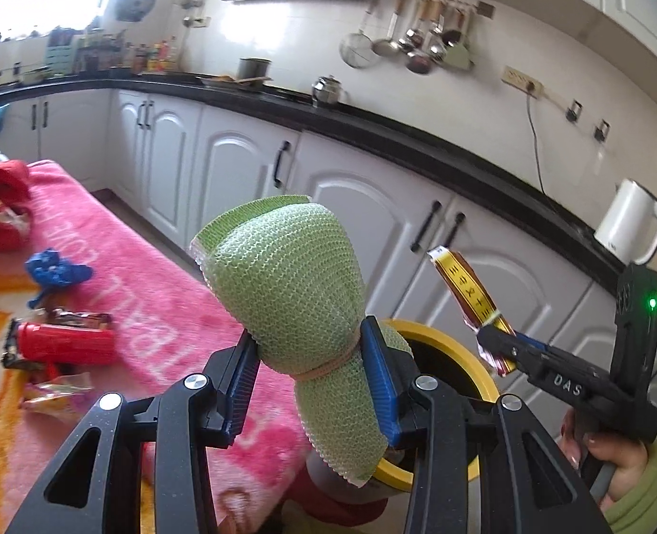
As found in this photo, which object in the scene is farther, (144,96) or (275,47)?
(275,47)

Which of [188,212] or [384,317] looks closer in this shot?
[384,317]

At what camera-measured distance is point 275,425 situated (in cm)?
21.1

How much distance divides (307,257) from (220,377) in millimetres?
54

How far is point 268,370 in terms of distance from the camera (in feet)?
0.846

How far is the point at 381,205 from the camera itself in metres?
0.646

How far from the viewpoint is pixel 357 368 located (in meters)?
0.109

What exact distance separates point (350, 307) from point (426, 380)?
0.049 meters

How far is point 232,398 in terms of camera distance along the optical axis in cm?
7.3

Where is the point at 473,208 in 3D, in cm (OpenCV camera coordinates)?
(30.4, -11.9, 54.9)

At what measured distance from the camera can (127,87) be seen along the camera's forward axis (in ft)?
3.011

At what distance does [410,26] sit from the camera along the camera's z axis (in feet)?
2.751

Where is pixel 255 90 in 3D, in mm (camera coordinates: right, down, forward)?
(-282, -709, 995)

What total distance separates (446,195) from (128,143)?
4.447 ft

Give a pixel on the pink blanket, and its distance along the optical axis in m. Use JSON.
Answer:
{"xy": [156, 302], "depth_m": 0.270}

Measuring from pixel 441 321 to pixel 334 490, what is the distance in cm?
45.8

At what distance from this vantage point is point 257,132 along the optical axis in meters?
0.724

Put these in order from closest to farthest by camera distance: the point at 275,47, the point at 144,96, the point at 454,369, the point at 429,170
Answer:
the point at 454,369, the point at 429,170, the point at 144,96, the point at 275,47

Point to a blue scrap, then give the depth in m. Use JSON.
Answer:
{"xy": [55, 271], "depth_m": 0.208}

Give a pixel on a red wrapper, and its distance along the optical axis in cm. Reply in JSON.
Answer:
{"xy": [63, 343], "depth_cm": 15.3}

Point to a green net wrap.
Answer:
[294,298]
